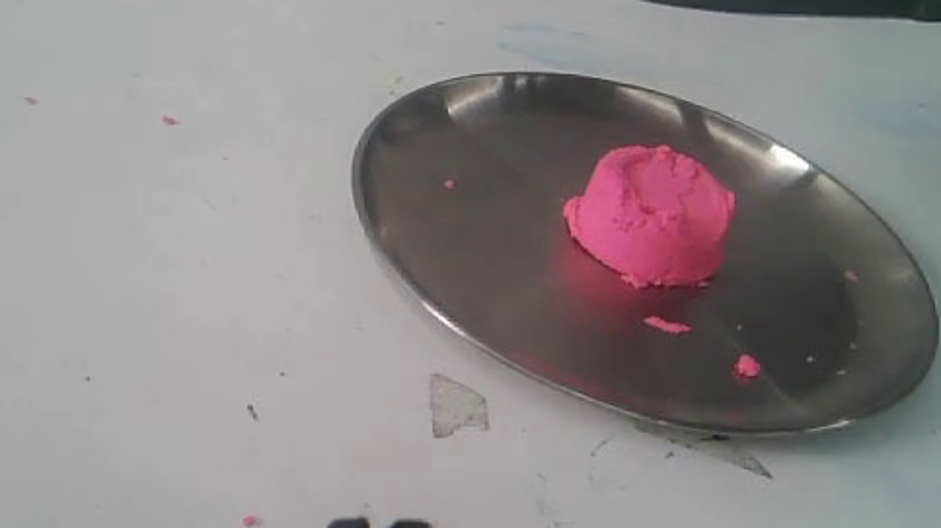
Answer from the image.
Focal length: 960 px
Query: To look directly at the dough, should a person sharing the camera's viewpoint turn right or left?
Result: right
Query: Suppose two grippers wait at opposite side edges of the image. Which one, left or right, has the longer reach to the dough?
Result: left
